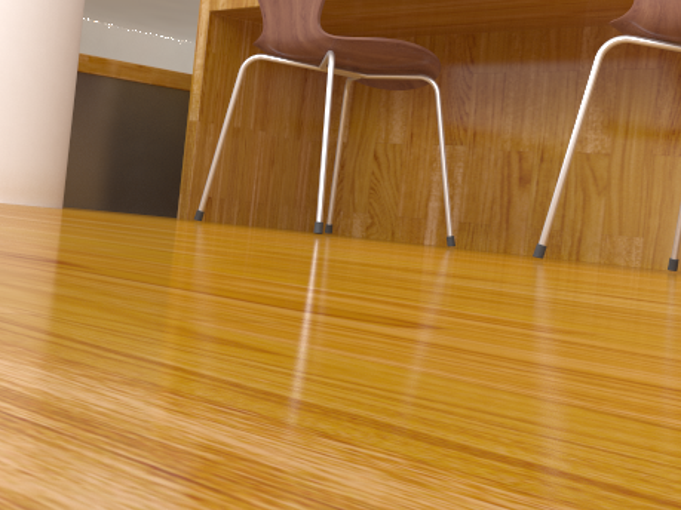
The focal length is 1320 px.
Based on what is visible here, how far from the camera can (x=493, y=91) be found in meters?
3.28

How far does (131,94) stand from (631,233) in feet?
4.81

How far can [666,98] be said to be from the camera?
2.87 meters

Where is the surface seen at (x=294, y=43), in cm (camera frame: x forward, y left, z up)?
(269, 9, 43)

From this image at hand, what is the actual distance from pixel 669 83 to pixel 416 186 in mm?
829

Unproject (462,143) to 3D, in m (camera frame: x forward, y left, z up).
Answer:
(3.35, -0.31, 0.29)

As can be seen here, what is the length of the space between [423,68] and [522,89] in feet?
1.69

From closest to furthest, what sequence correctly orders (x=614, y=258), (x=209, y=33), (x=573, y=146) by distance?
(x=573, y=146) < (x=614, y=258) < (x=209, y=33)

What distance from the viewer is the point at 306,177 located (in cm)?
372

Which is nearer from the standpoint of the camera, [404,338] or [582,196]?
[404,338]

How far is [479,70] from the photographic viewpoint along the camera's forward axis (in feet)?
10.9

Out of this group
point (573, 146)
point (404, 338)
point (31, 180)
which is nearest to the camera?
point (404, 338)

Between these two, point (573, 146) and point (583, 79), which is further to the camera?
point (583, 79)

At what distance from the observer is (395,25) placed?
11.0 feet

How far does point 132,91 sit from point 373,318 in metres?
3.40

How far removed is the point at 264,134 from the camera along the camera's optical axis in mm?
3618

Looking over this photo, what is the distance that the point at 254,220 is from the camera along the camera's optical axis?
3620 mm

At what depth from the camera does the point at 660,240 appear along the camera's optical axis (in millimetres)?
2861

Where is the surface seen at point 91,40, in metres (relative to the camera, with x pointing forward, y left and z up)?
(15.67, 2.94, 2.54)

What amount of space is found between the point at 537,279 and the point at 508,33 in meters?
2.49

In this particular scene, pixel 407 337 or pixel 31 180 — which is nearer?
pixel 407 337

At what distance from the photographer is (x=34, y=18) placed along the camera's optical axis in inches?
106

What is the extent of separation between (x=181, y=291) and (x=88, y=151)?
3.30m
